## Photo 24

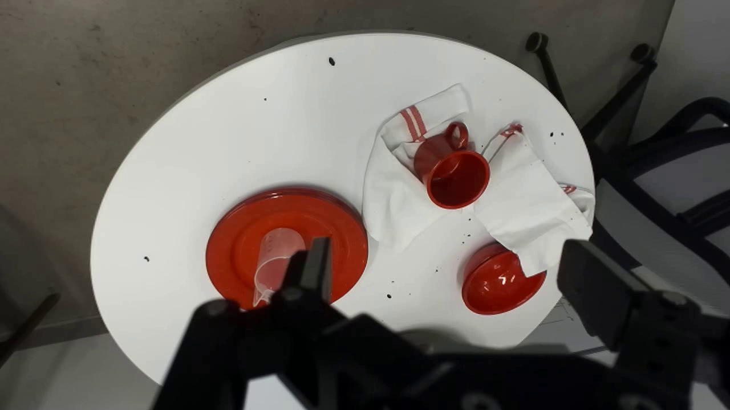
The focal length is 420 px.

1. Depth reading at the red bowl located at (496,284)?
33.1 inches
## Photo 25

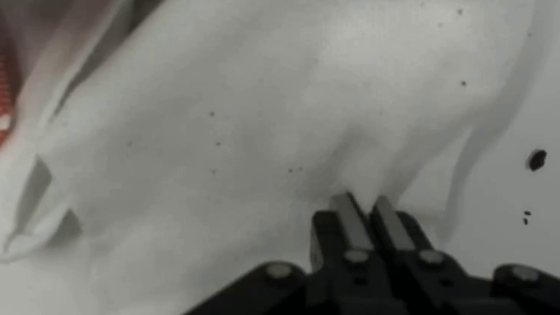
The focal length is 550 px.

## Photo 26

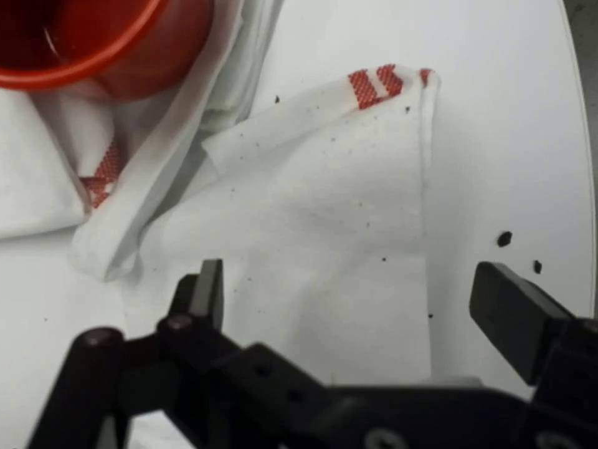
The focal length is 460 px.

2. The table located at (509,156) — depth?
8.2 inches
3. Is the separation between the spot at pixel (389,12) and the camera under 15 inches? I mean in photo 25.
yes
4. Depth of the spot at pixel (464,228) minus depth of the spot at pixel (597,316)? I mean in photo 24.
24.7 inches
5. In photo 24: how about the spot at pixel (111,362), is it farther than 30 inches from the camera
yes
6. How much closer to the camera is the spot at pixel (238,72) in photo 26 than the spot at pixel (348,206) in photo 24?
18.7 inches
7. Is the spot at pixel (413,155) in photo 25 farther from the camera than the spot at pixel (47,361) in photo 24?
no
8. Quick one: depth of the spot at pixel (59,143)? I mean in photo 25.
6.1 inches
